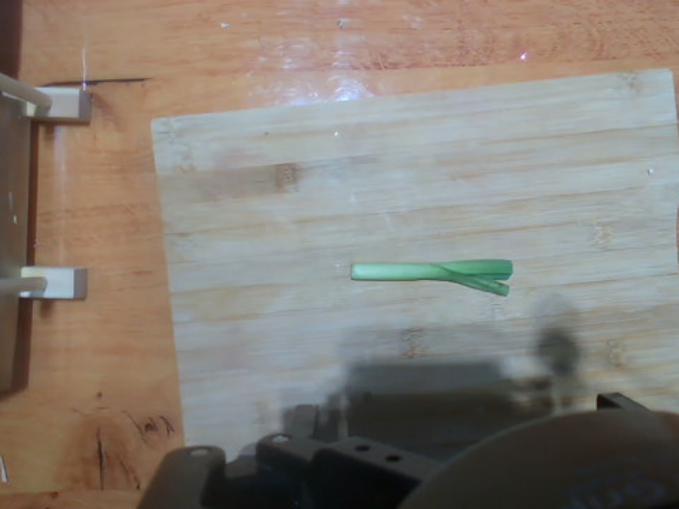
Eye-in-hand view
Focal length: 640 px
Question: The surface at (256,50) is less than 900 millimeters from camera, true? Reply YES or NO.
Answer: YES

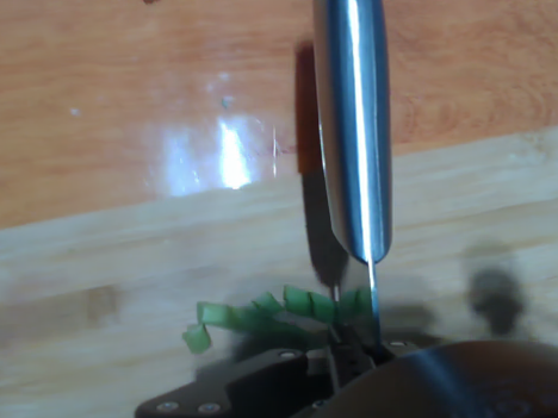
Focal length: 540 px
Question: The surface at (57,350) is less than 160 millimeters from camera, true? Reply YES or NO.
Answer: NO

